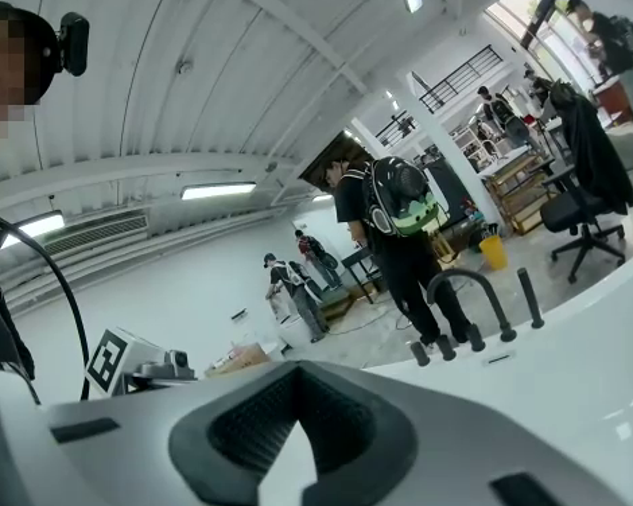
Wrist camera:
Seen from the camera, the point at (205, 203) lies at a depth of 2.86 m.
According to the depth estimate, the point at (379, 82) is 2.39 m from the camera.
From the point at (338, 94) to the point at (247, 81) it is 1.49 m.
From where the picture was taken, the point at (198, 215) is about 3.01 m away.
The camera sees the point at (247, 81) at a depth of 1.53 m.
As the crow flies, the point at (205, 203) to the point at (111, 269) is 1.68 m.
